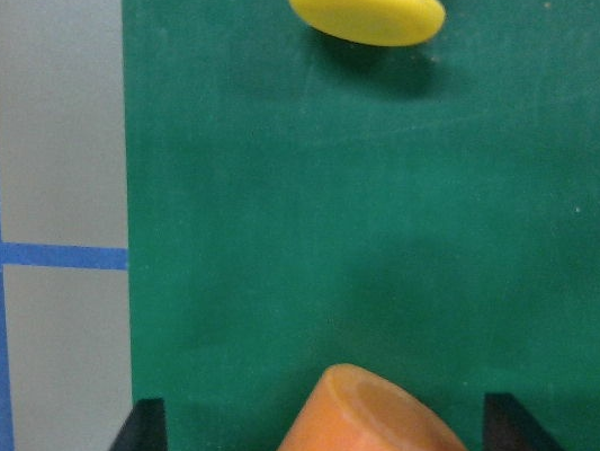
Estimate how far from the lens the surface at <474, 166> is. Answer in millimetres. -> Approximately 151 millimetres.
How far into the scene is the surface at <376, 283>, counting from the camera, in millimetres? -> That's 158 millimetres.
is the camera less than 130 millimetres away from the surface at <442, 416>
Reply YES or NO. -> NO
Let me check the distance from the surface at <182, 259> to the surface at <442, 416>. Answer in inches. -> Somewhere around 3.6 inches.
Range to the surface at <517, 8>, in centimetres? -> 14.5 centimetres, roughly.
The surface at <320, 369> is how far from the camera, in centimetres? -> The depth is 16.2 centimetres.
